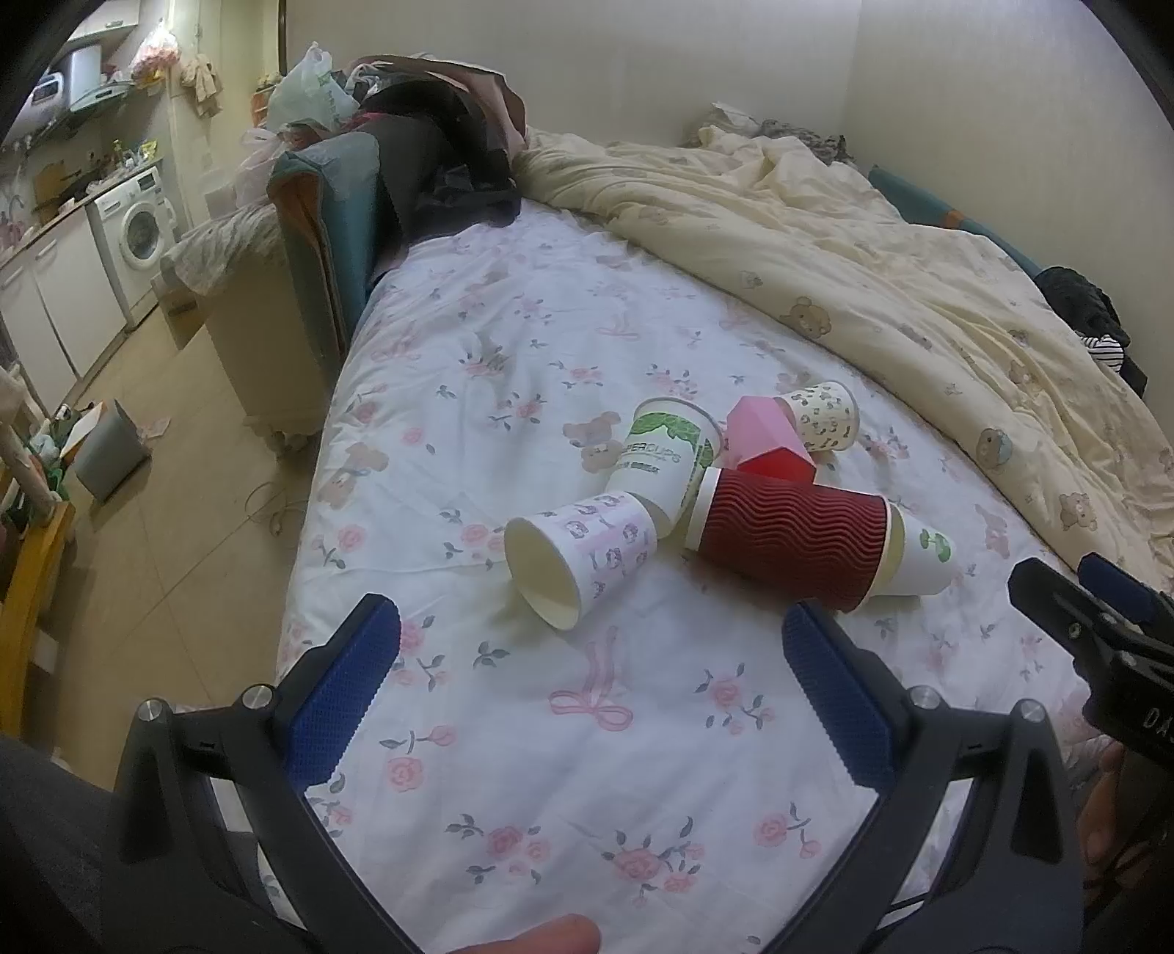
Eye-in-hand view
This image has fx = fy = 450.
- Give the position of the lilac-print cup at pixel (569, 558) in the camera frame (x right, y down, z forward), in m.
= [-0.010, 0.044, 0.223]
